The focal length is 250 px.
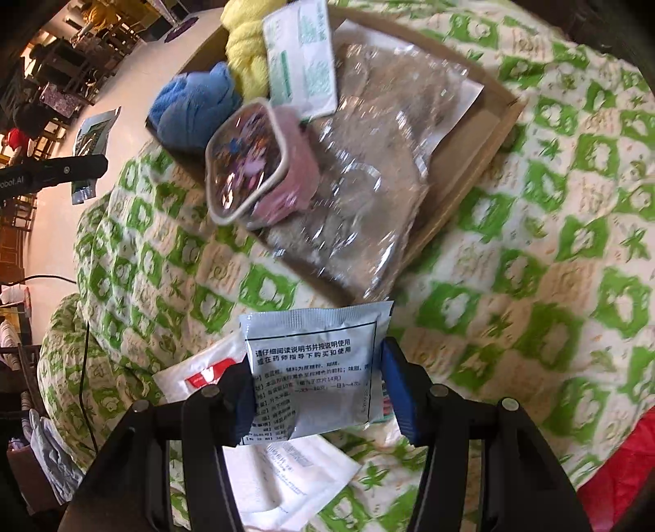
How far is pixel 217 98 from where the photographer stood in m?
0.175

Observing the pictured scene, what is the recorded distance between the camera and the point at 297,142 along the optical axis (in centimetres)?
16.0

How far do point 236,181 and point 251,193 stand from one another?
0.024 meters

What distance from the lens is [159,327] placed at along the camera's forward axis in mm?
247

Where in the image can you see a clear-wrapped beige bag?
[377,172]

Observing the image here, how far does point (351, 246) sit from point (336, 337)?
0.081m

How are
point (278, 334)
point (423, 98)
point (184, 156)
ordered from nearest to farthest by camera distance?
point (278, 334), point (423, 98), point (184, 156)

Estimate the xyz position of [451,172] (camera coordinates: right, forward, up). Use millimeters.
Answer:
(96, 162, 80)

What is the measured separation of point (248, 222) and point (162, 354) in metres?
0.206

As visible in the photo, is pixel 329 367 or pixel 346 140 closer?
pixel 329 367

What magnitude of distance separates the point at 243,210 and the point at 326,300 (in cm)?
8.5

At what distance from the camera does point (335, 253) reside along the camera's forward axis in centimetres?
17.2

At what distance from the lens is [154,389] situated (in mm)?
242

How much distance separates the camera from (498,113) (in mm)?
134

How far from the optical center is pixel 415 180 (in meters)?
0.157

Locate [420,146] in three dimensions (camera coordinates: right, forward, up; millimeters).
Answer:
(69, 155, 94)

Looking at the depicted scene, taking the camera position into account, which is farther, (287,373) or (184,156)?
(184,156)

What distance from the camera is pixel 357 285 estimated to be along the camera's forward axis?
0.552ft
